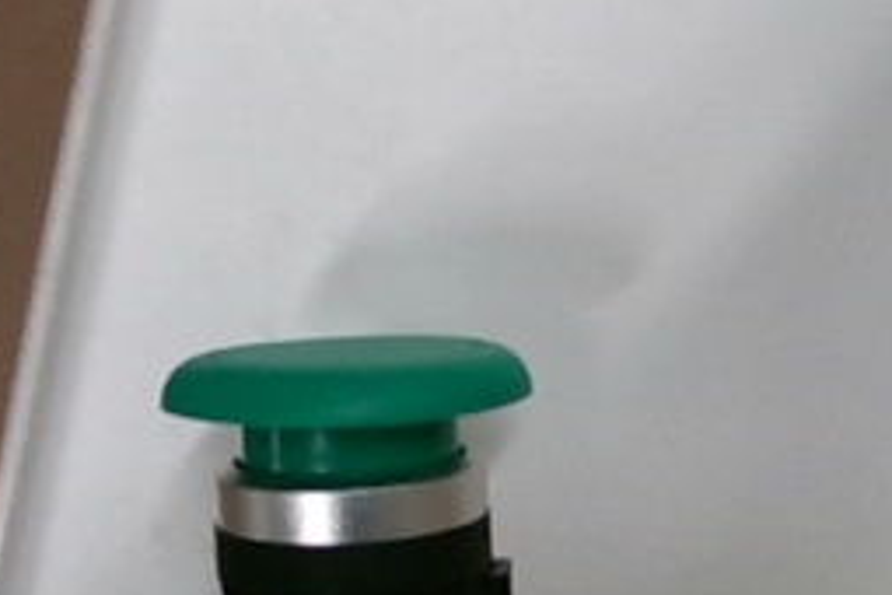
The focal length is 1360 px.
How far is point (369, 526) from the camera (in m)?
0.125
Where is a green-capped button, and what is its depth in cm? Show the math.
Pixel: (330, 411)
Edges: (169, 411), (484, 411)
Size in pixels = 484 - 169 = 315 px
Physical size ~ 3.0 cm
Depth = focal length * physical size / size in pixels = 1360 * 3.0 / 315 = 13.0 cm
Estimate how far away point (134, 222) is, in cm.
17.7
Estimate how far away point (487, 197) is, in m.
0.175
